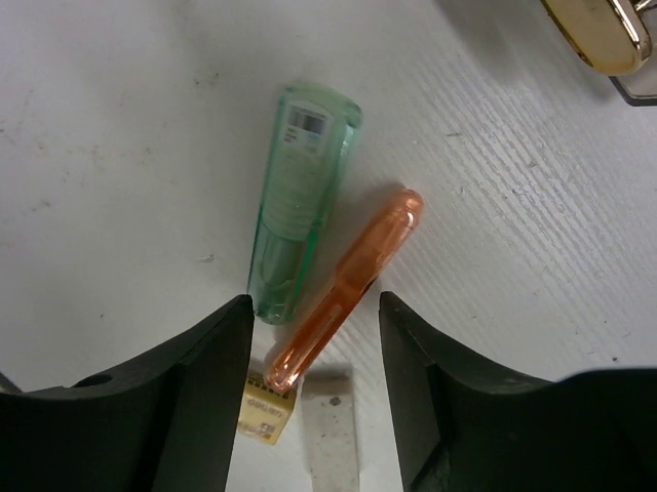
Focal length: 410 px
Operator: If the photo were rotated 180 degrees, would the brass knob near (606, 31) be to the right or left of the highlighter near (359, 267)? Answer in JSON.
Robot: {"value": "left"}
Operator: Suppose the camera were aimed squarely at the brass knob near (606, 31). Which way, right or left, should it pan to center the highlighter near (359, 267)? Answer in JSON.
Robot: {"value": "left"}
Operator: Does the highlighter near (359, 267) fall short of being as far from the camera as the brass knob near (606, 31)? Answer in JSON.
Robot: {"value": "no"}
